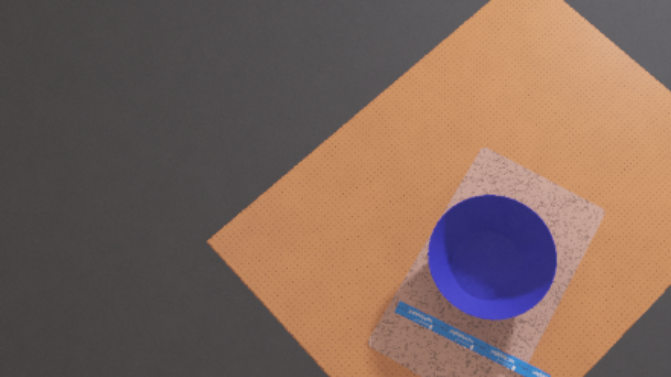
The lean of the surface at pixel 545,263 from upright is 32°.
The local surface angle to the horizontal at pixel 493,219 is 54°.
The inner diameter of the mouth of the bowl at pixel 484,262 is 0.206m.
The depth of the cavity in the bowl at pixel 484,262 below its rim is 0.065m.
